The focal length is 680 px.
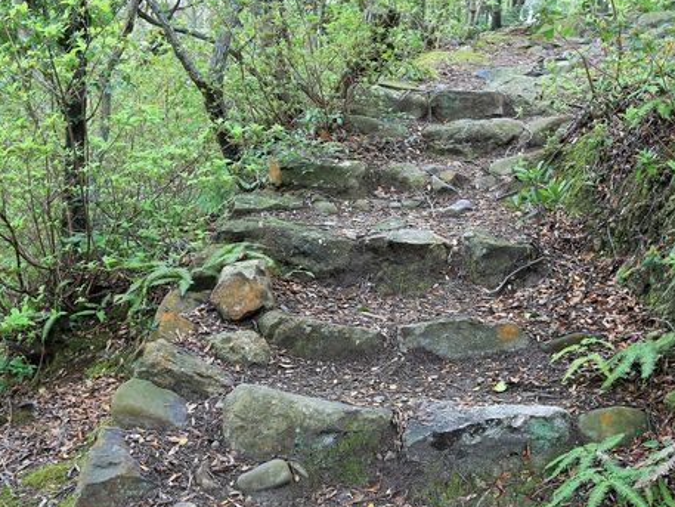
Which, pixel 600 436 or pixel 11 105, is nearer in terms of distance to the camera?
pixel 600 436

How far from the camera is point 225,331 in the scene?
4613mm

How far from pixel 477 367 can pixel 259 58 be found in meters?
4.29

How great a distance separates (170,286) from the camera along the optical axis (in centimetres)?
508

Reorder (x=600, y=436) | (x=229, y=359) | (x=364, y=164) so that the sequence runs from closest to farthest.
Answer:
(x=600, y=436), (x=229, y=359), (x=364, y=164)

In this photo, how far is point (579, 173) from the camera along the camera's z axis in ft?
18.5

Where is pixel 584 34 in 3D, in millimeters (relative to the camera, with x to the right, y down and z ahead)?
(4632, -4111, 12234)

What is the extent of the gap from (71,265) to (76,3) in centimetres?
181

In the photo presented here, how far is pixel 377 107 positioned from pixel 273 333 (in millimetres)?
4269

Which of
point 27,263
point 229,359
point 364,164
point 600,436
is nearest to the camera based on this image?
point 600,436

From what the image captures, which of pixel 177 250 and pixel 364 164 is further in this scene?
pixel 364 164

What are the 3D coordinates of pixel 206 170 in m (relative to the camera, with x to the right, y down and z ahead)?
(-1.05, -0.67, 5.64)

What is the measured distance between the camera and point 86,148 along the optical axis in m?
4.97

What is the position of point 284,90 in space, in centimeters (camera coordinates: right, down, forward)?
(-55, -173, 729)

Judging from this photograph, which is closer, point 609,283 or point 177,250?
point 609,283

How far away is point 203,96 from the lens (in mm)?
6795

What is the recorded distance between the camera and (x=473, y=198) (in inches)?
257

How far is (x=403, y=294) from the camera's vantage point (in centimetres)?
522

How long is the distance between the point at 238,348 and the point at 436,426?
1.43 metres

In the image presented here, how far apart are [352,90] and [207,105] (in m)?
1.80

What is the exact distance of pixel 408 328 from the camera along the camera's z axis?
178 inches

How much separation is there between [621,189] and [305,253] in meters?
2.48

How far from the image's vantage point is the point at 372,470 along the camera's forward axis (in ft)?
12.1
